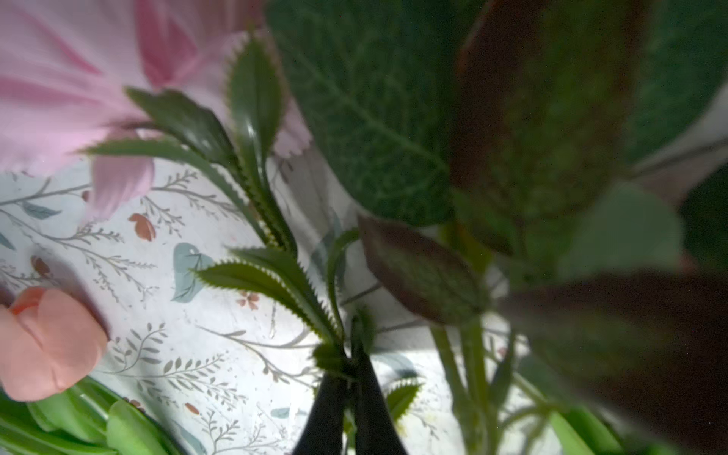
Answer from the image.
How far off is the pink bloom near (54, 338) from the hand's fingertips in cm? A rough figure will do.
Approx. 13 centimeters.
